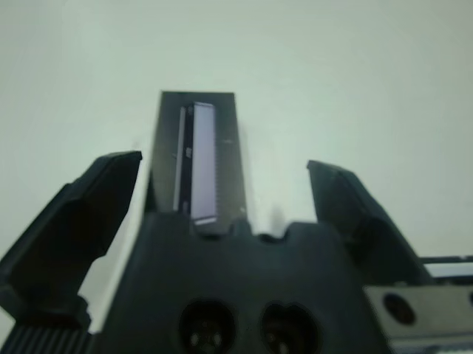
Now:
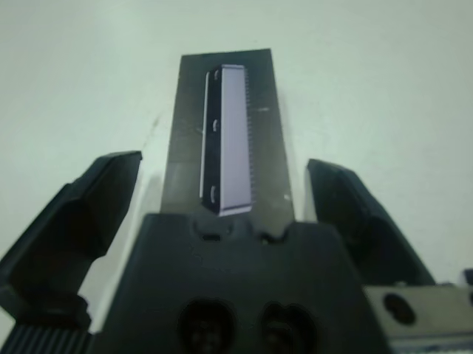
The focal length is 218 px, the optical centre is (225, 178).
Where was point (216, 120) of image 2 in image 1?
[188, 148]
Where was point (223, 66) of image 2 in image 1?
[195, 103]
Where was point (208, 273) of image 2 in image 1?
on the gripper
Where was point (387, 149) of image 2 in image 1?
hidden
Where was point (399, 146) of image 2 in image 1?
hidden
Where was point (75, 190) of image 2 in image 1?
on the gripper
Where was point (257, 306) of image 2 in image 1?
on the gripper
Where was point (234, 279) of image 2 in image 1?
on the gripper
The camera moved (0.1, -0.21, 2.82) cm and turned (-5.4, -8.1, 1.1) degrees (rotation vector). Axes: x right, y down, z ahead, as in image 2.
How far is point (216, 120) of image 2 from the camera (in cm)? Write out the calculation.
Same point in image 1: (188, 148)
Lens distortion: small
Corrected for the turn = (188, 148) rotated by (5.4, 8.1, -1.1) degrees = (218, 128)
Shift in y = 128 − 120 = 8 px, too small to triangulate
Depth ≈ 12.0 cm
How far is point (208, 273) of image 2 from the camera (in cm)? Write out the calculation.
Same point in image 1: it moves with the camera, so can't triangulate
Depth ≈ 4.6 cm
